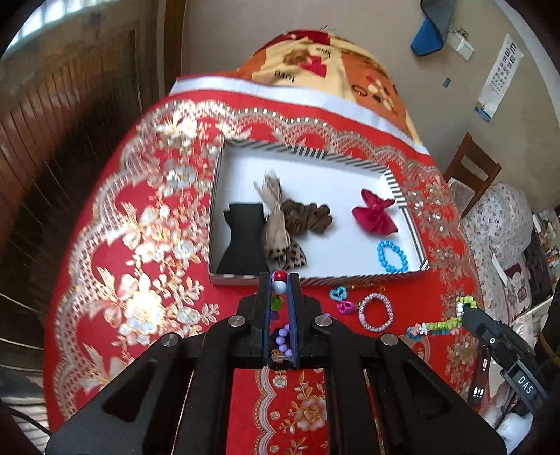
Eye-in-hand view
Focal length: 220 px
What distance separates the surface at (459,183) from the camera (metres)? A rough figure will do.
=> 0.77 metres
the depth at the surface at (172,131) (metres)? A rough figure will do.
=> 0.35 metres
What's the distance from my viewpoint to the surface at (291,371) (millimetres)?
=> 207 millimetres
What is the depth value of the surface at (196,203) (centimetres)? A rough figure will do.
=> 29 centimetres
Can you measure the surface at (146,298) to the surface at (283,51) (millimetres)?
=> 657 millimetres
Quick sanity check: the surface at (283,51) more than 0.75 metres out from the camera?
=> no
